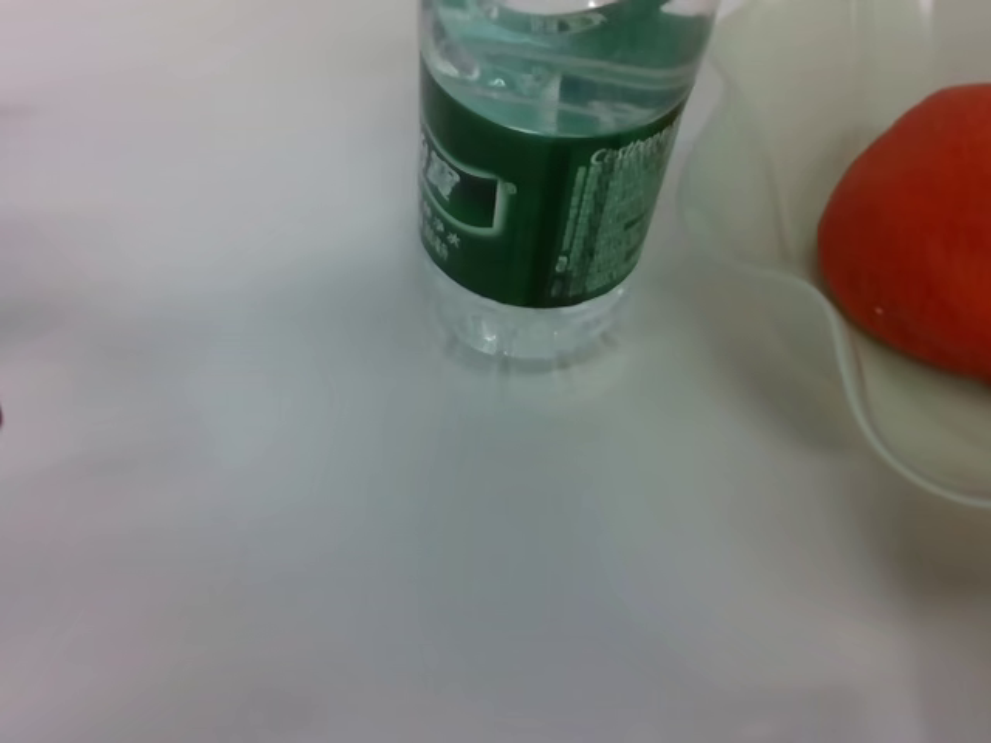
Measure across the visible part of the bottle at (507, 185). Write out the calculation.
Actual size: about 5.7 cm
Endpoints: (417, 185), (660, 187)
Apparent size = sqrt((660 - 417)^2 + (187 - 185)^2) = 243 px
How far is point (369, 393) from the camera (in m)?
0.244
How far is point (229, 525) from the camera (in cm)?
21.9
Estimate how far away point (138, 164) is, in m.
0.284
